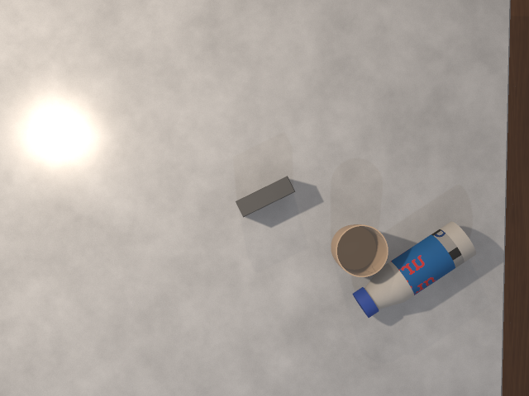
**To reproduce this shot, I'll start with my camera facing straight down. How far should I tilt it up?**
1°

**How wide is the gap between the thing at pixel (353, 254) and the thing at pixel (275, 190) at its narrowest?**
6.2 cm

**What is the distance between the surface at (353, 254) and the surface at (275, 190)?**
11.3 cm

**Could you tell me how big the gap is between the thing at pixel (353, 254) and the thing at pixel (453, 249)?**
0.7 cm

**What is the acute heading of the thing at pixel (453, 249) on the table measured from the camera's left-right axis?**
33°

